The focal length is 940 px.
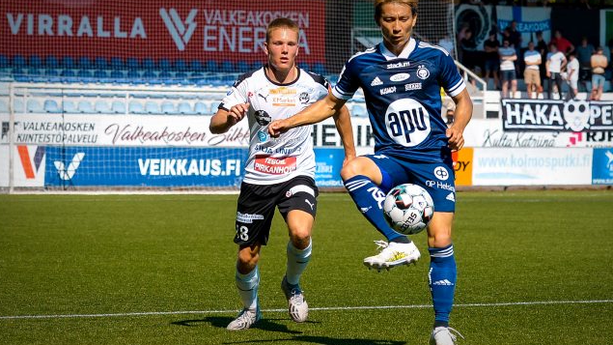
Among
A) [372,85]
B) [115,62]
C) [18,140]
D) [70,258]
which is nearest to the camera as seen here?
[372,85]

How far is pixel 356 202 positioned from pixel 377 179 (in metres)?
0.20

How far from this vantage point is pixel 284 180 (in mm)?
7039

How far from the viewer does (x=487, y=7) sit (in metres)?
32.9

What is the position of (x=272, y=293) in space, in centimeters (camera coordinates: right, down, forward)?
(-32, 113, 875)

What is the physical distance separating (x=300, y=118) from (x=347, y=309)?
206 cm

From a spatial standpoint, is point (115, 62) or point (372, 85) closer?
point (372, 85)

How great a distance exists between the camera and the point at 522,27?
33400 millimetres

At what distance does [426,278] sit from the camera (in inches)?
382

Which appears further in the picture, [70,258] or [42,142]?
[42,142]

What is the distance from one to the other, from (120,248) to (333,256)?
2.79 meters

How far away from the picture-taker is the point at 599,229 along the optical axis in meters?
14.9

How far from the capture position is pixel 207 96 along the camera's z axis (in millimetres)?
24247

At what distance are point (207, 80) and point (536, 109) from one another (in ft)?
34.0

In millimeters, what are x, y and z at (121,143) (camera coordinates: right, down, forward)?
(-4353, -680, 22044)

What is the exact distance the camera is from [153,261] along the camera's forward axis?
35.5 feet

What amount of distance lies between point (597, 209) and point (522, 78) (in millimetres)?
13965

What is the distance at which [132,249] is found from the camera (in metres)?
11.9

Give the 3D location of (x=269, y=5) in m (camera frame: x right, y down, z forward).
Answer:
(-1.21, -5.52, 30.91)

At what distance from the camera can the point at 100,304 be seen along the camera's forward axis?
779 centimetres

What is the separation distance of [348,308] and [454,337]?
2.16m

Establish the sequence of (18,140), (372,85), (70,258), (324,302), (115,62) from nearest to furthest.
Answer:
(372,85), (324,302), (70,258), (18,140), (115,62)

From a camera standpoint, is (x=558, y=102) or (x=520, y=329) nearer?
(x=520, y=329)
